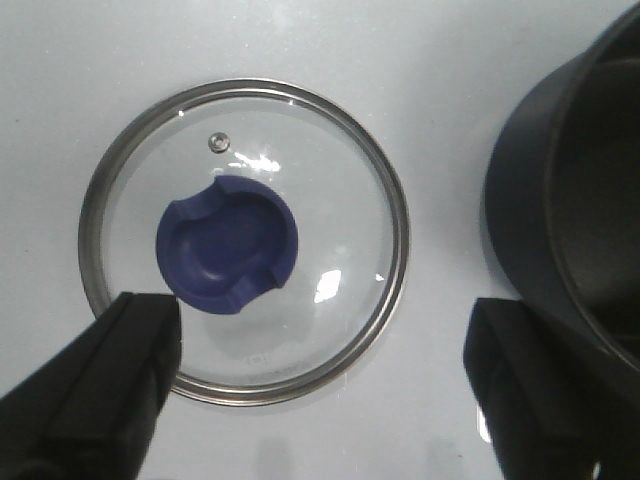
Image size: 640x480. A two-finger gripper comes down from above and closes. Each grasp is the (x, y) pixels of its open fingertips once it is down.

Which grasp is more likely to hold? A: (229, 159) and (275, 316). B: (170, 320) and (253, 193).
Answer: A

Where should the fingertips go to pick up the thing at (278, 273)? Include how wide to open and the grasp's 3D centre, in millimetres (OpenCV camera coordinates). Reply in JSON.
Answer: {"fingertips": [[218, 160], [258, 322]], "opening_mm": 82, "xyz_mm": [-41, 12, 242]}

